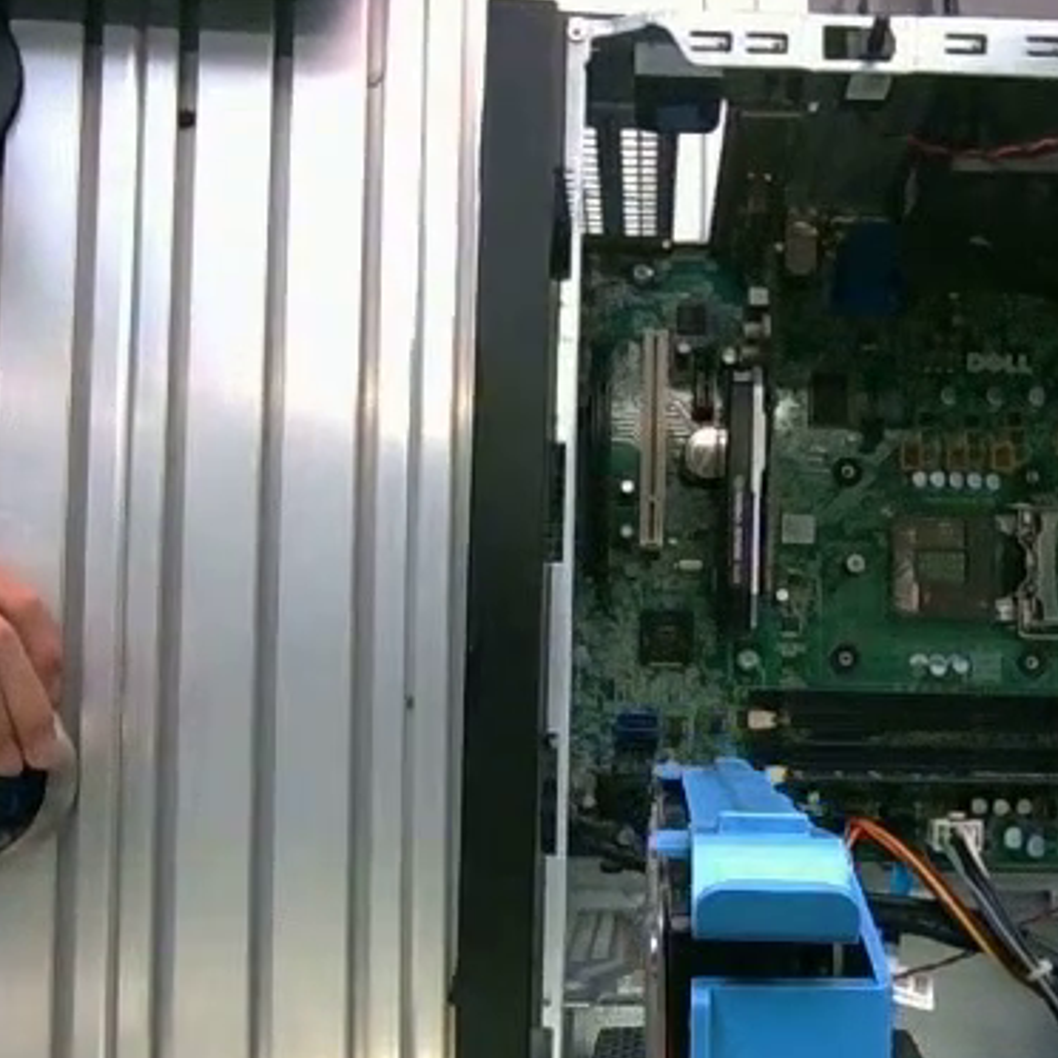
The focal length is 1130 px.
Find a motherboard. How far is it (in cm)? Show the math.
Pixel: (885, 564)
Opposite edges: (876, 813), (890, 276)
Size in the image = √((890 − 876)² + (813 − 276)²) = 537 px
True size ≈ 21.2 cm
Distance = focal length × true size / size in the image = 1130 × 21.2 / 537 = 44.6 cm
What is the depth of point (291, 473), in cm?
46.8
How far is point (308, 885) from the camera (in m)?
0.459
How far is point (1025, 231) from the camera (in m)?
0.355
